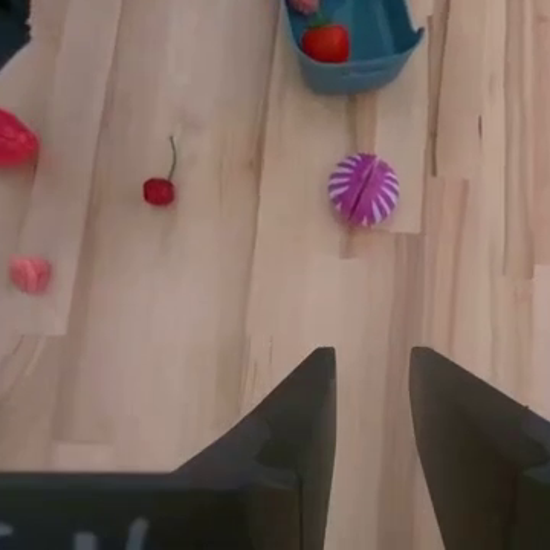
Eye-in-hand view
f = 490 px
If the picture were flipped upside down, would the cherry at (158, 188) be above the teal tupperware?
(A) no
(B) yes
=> B
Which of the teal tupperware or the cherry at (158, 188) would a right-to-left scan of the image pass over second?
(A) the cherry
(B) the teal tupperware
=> A
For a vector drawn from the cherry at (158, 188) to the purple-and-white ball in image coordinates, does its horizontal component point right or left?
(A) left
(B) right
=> B
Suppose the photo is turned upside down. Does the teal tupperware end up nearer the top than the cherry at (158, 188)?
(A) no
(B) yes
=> A
